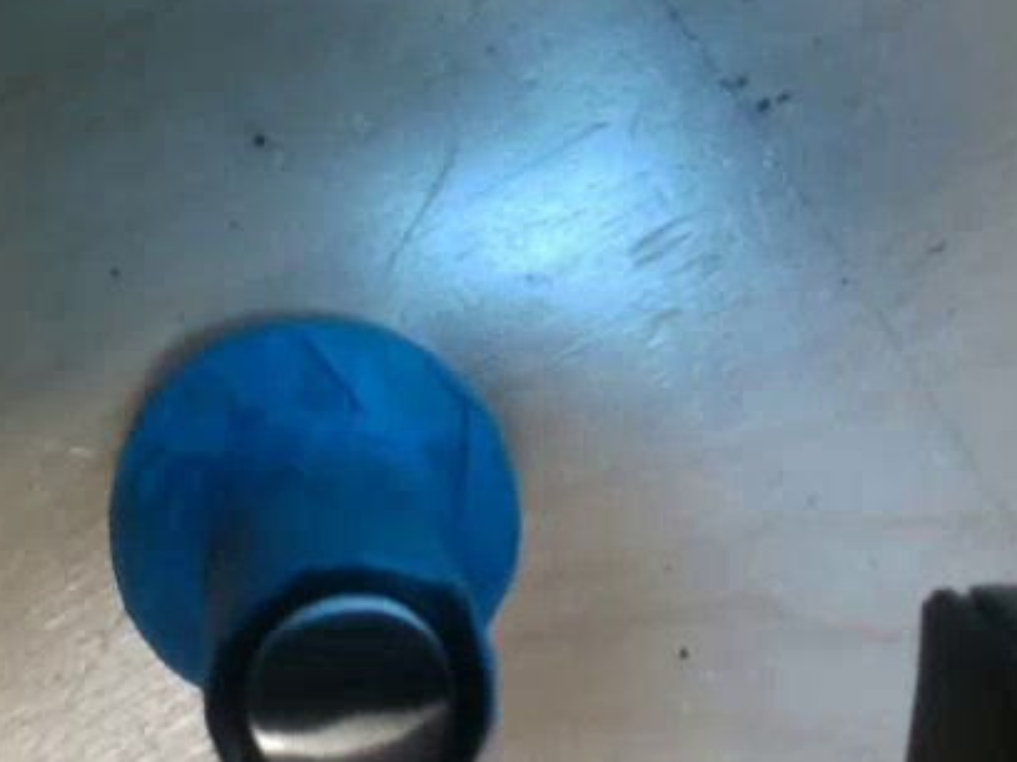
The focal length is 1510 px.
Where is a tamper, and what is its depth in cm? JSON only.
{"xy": [307, 476], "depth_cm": 15.3}
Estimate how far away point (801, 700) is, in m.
0.201
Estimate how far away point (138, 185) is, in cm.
18.3
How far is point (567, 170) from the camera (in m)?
0.188
